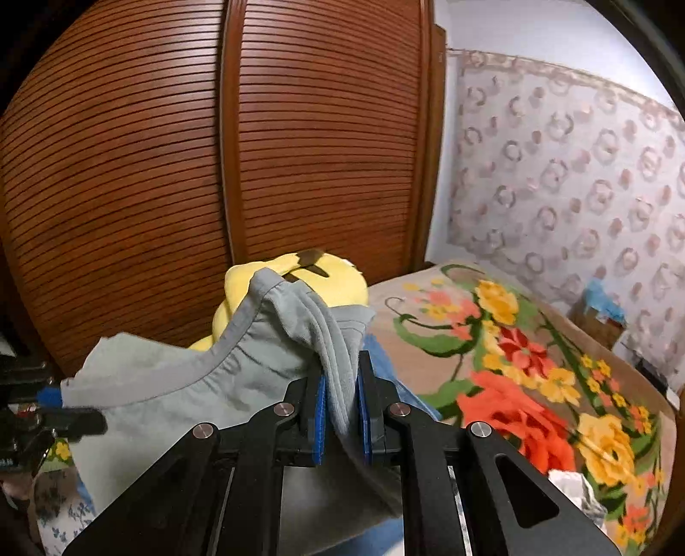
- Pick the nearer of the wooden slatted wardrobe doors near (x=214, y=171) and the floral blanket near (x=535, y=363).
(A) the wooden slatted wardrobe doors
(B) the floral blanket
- (A) the wooden slatted wardrobe doors
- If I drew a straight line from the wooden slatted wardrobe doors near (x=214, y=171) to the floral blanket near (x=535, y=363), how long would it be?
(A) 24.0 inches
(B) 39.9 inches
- (B) 39.9 inches
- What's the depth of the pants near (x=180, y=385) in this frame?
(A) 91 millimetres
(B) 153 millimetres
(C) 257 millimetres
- (B) 153 millimetres
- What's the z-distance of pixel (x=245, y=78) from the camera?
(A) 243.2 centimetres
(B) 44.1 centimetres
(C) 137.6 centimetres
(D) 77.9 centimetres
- (B) 44.1 centimetres
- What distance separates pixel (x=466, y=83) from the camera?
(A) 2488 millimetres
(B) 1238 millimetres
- (B) 1238 millimetres
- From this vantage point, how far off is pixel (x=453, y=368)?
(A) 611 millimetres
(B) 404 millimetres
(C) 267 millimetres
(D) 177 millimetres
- (A) 611 millimetres
